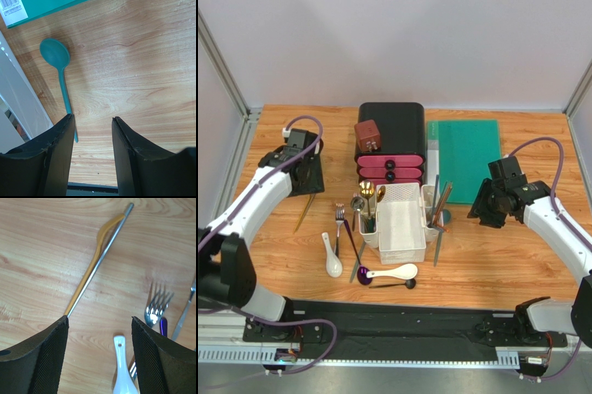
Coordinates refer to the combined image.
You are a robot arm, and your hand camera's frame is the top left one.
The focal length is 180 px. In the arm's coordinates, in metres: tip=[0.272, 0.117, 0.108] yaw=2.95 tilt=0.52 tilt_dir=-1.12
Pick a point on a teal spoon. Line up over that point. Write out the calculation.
Teal spoon: at (61, 78)
Where the gripper would land: (117, 78)
Offset right in the image ~ -0.079 m
Offset up in the image ~ -0.005 m
Image right, in the arm's axes = (cos(yaw), sin(yaw)) = (cos(2.95), sin(2.95)) = (-0.982, 0.190)
Image up, in the arm's axes = (-sin(yaw), cos(yaw)) = (-0.190, -0.982)
Move = offset right * image right + offset up * image up = -0.079 * (-0.982, 0.190) + (-0.005) * (-0.190, -0.982) = (0.079, -0.010) m
New position = tip + move = (0.272, 0.117) + (0.079, -0.010) = (0.351, 0.107) m
Length of the move = sqrt(0.079**2 + (-0.010)**2) = 0.080 m
Lined up already (within 0.02 m)? 0.080 >= 0.02, so no
